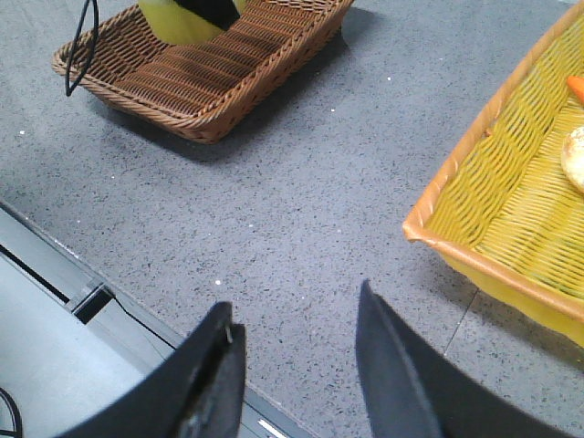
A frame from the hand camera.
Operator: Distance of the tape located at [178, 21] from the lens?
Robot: 454 millimetres
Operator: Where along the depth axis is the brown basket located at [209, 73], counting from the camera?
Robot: 557 millimetres
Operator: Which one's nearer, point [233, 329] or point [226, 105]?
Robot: point [233, 329]
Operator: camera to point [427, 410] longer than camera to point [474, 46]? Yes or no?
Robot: no
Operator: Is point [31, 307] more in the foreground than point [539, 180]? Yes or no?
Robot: no
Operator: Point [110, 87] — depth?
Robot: 459 millimetres
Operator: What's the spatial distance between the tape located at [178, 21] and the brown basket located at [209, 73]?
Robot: 106 millimetres
